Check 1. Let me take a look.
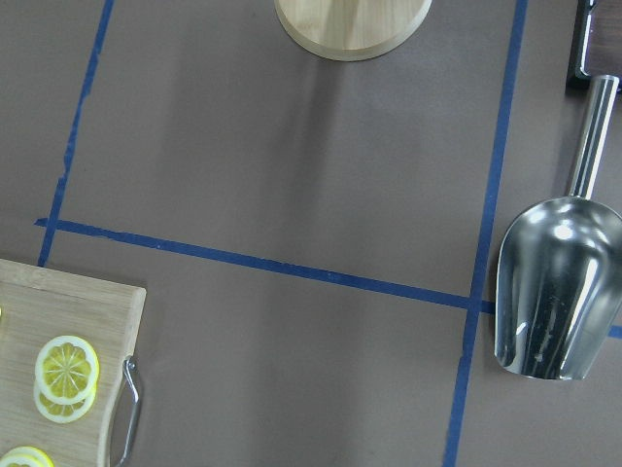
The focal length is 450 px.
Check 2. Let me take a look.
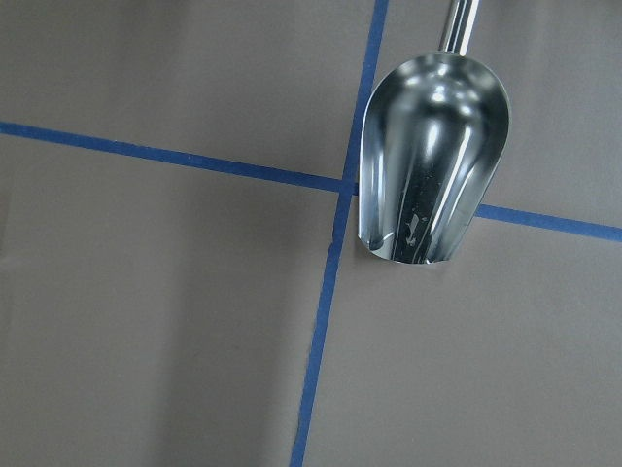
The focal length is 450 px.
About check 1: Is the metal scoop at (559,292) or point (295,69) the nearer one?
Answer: I'd say the metal scoop at (559,292).
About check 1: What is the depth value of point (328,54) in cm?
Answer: Somewhere near 42.2 cm.
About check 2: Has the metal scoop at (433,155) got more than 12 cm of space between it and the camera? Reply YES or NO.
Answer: YES
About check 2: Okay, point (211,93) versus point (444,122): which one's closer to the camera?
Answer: Point (444,122), by the look of it.
